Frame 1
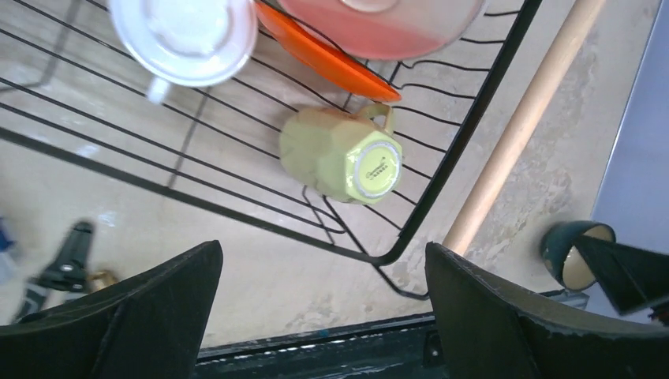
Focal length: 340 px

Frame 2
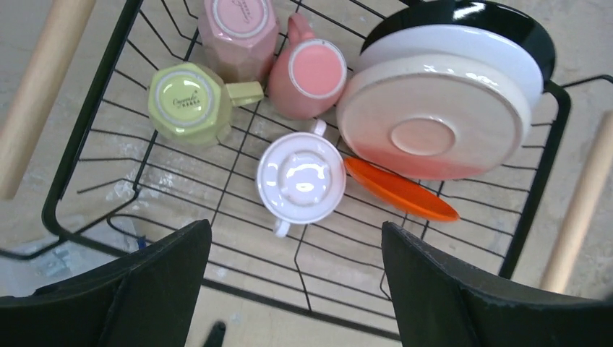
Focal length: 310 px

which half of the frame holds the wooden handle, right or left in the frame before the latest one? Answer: right
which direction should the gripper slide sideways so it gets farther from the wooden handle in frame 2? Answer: right
